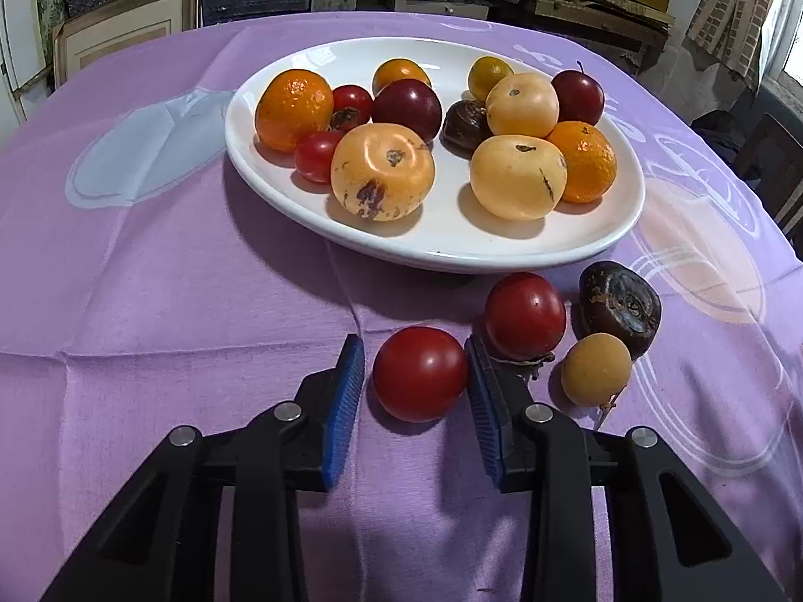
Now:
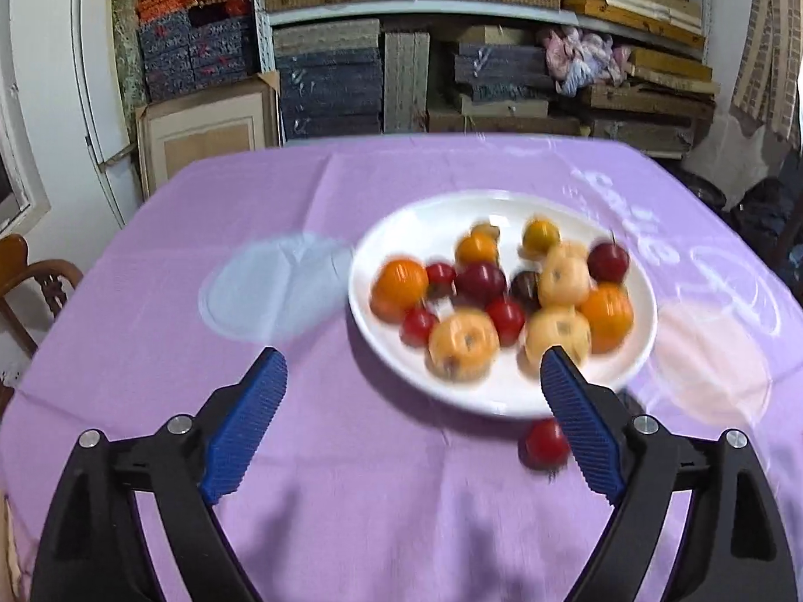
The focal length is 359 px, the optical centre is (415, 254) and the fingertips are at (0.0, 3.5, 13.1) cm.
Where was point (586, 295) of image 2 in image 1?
[555, 122]
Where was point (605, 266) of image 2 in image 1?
[574, 97]
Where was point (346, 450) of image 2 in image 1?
[205, 337]
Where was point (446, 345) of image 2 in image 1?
[356, 162]
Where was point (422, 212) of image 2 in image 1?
[333, 48]
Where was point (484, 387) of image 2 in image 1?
[415, 233]
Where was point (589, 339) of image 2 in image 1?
[564, 167]
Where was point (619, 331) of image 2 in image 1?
[600, 174]
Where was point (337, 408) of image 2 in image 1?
[195, 277]
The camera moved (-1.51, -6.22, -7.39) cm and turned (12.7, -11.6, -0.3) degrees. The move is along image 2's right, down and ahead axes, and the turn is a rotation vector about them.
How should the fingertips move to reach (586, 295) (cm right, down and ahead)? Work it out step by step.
Same point in image 1: (555, 122)
Lens distortion: too large to triangulate
Depth ≈ 23.9 cm
Right of the camera ≈ 12.5 cm
Down from the camera ≈ 3.0 cm
From the fingertips = (right, down, depth) - fingertips = (12.5, 3.0, 23.9) - (0.0, 3.5, 13.1) = (12.5, -0.5, 10.8) cm
Would closing now pinch that exact spot? no
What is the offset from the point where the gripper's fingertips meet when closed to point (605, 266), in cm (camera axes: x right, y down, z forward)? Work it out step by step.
Same point in image 1: (574, 97)
Lens distortion: too large to triangulate
Depth ≈ 25.0 cm
Right of the camera ≈ 14.7 cm
Down from the camera ≈ 0.9 cm
From the fingertips = (right, down, depth) - fingertips = (14.7, 0.9, 25.0) - (0.0, 3.5, 13.1) = (14.7, -2.6, 11.9) cm
Would closing now pinch that exact spot? no
